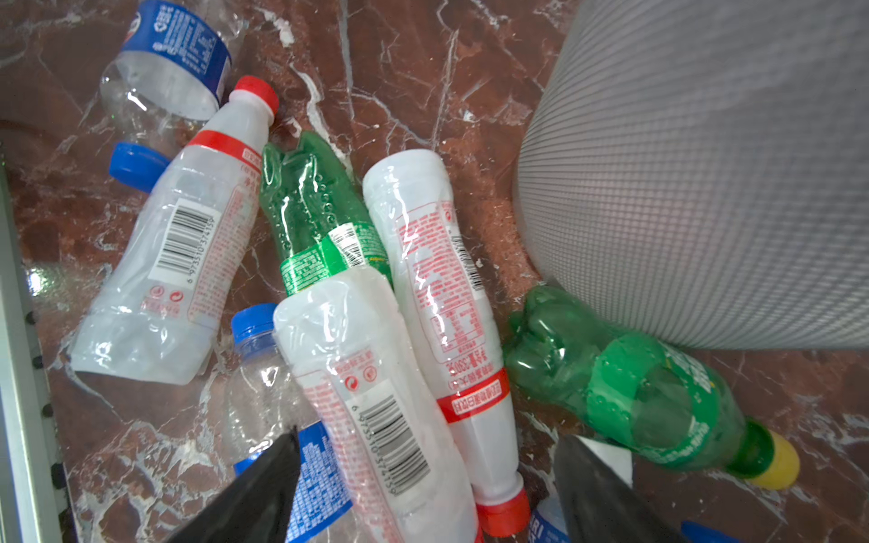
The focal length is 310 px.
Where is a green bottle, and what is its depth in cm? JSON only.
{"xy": [635, 387], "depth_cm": 15.5}
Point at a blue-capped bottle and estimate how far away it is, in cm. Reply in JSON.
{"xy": [164, 78], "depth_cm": 20.1}
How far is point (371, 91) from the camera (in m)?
0.27
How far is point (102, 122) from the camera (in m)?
0.25
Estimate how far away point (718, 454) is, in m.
0.15
